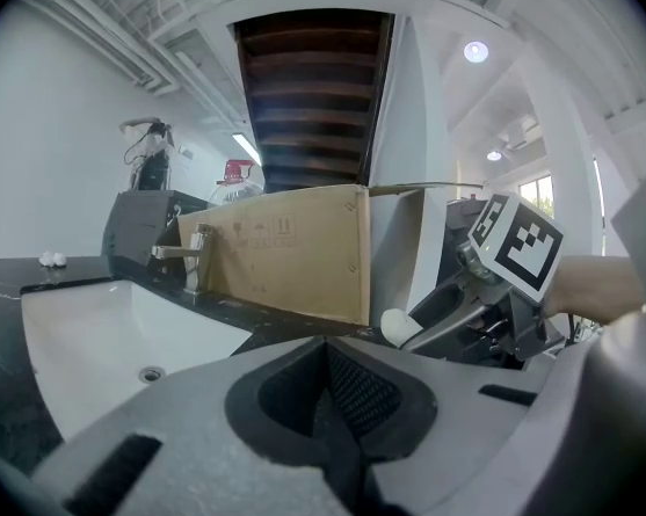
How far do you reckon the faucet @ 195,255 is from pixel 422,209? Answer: 70.8 centimeters
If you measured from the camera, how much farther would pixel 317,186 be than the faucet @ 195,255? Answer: 185.9 centimeters
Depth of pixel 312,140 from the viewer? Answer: 170.7 centimeters
